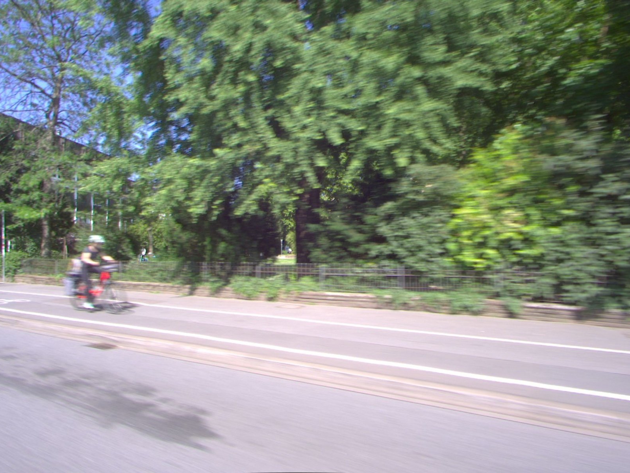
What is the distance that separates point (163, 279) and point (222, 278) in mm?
2010

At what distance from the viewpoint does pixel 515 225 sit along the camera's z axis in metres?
7.93

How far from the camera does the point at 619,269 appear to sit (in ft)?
25.5

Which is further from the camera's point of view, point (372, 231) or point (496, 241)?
point (372, 231)

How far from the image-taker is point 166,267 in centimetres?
1255

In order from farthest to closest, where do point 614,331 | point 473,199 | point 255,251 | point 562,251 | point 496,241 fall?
point 255,251, point 473,199, point 496,241, point 562,251, point 614,331

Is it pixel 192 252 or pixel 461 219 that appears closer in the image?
pixel 461 219

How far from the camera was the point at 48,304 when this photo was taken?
9.72m

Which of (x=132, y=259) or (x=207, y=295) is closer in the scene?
(x=207, y=295)

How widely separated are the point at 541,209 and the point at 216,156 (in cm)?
785

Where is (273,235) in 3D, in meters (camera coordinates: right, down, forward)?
(-1.38, -0.02, 12.45)

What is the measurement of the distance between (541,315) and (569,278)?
84 cm

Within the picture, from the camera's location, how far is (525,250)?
806cm

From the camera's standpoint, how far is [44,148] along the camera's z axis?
17.3 metres

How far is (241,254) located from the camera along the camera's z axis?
36.8 ft

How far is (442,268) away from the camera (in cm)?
881

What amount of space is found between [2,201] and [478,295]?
20.0m

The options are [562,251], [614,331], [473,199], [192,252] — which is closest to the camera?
[614,331]

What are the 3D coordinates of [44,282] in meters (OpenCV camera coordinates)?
(-11.29, 1.82, 15.49)

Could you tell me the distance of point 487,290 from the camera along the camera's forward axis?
8.36 m

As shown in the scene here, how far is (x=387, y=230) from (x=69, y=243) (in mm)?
33888

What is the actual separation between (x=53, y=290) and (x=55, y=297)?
250cm

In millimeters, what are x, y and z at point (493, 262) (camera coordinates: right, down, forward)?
(3730, 527, 8312)
